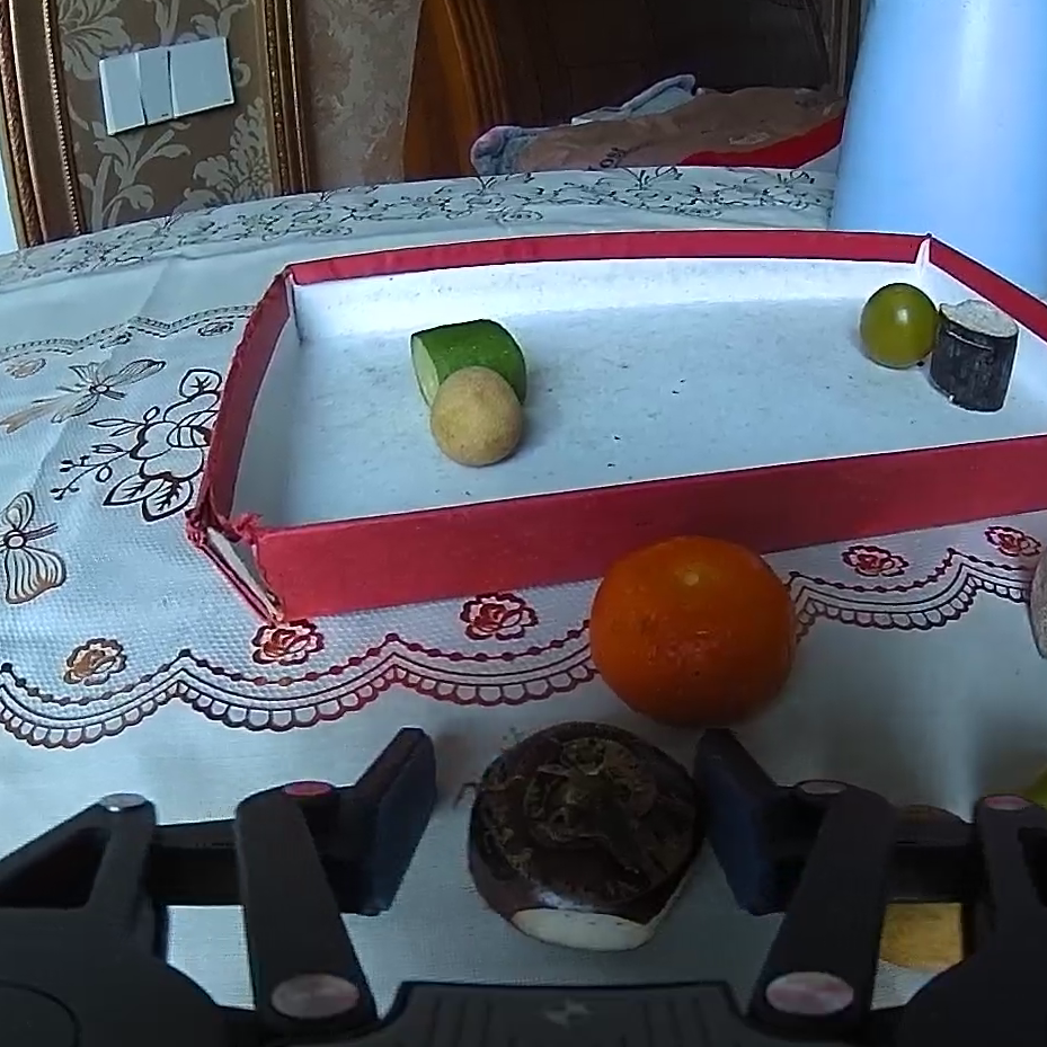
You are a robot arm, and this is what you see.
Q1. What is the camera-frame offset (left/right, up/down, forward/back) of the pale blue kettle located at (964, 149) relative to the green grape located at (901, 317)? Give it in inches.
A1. right: 3.5, up: 5.1, forward: 3.4

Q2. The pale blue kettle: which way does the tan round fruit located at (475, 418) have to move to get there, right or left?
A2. right

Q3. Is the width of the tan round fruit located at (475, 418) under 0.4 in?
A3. No

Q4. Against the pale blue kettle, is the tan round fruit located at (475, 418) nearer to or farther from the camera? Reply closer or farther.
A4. closer

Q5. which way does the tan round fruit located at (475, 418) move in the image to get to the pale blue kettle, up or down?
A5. up

